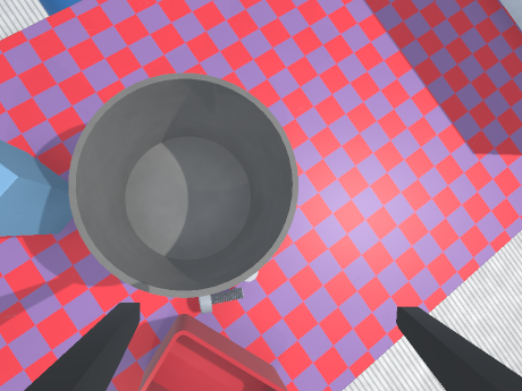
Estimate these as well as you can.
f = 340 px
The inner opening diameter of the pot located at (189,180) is 15.2 centimeters.
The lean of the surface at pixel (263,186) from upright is 4 deg.
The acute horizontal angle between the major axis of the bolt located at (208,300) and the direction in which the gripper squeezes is 12 deg.
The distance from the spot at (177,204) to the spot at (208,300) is 10.4 centimeters.
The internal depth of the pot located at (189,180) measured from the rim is 13.0 centimeters.
